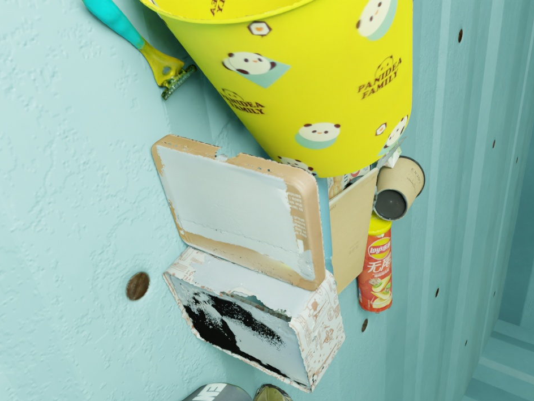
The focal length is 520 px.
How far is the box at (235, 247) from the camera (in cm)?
52.8
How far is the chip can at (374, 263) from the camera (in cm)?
99.4
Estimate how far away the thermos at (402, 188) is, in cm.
93.3
